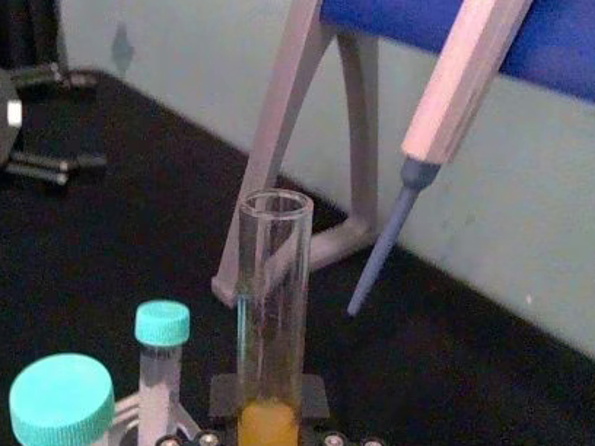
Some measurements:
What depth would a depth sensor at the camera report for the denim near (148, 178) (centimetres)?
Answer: Not in the image
